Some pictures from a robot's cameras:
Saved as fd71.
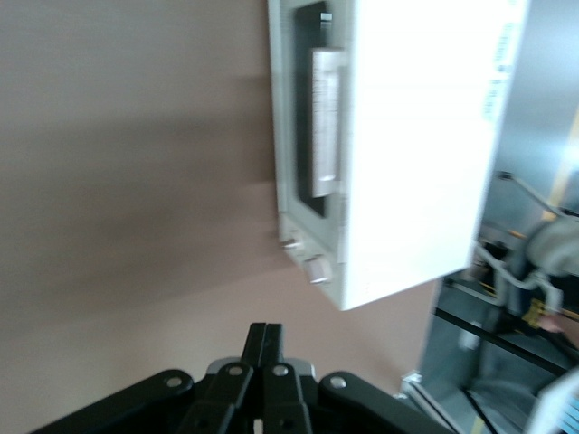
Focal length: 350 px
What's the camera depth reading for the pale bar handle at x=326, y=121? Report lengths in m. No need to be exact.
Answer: ~0.31m
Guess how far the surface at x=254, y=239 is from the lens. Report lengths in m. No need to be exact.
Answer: ~0.55m
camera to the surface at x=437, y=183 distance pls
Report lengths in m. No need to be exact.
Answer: ~0.39m
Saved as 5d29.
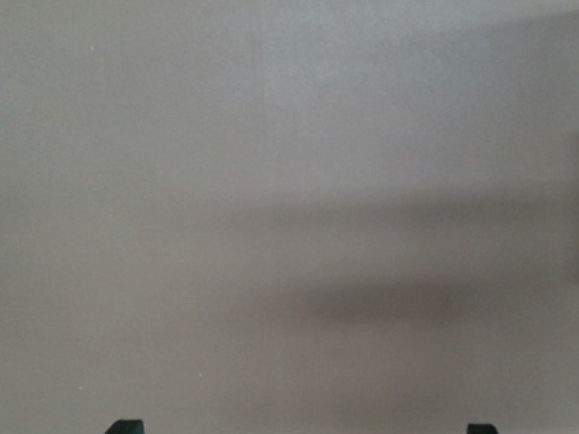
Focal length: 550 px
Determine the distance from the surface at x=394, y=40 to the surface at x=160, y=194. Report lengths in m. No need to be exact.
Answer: ~0.27m
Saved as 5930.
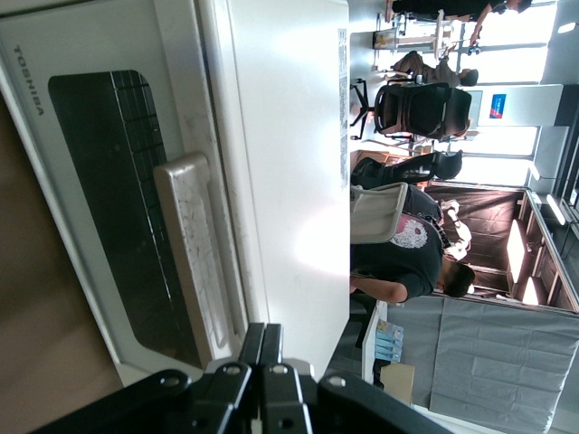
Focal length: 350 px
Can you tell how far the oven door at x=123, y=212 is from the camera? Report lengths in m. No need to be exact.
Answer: ~0.24m
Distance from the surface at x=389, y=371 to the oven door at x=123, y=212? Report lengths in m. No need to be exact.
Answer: ~2.39m
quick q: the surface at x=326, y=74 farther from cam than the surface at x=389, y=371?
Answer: nope
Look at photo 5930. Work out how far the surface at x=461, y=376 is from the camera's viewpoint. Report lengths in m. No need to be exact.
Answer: ~2.41m
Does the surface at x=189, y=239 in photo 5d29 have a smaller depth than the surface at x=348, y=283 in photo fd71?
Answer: nope
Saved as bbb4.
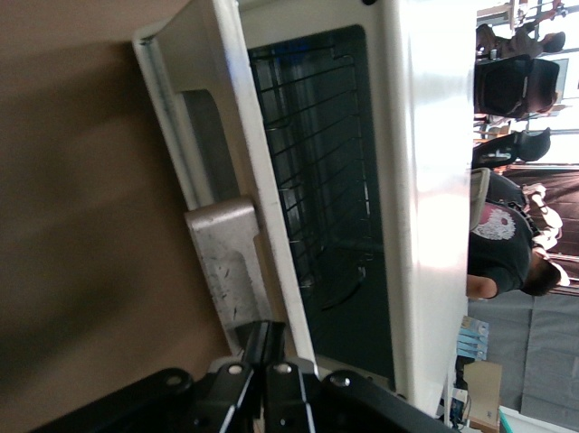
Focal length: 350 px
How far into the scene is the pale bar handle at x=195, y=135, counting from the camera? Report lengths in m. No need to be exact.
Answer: ~0.25m
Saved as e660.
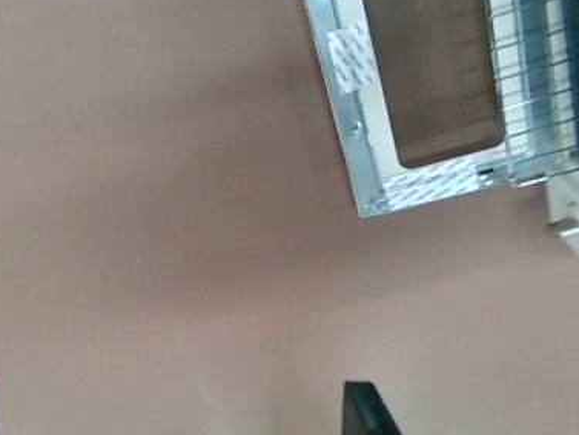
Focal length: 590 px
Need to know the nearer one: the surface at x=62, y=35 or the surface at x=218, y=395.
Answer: the surface at x=62, y=35
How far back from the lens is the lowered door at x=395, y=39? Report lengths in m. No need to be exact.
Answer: ~0.49m
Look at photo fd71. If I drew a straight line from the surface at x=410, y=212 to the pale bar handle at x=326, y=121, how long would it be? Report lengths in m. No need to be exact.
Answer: ~0.15m
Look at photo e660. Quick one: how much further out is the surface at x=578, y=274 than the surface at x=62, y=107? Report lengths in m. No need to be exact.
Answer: ~0.14m
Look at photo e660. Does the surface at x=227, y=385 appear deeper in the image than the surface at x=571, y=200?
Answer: yep
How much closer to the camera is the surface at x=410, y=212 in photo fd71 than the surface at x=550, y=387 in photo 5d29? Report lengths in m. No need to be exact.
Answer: 0.14m
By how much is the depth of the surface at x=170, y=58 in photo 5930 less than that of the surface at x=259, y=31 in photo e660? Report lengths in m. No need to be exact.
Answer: 0.31m
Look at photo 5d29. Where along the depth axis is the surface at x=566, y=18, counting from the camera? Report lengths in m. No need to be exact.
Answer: ~0.47m
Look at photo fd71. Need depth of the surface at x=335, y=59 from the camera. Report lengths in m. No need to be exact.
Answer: ~0.30m
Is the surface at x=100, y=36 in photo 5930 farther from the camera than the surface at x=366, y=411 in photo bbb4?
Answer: yep
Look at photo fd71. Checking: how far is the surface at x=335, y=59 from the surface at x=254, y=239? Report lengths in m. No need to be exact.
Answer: ~0.32m
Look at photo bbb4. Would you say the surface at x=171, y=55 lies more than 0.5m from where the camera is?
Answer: nope
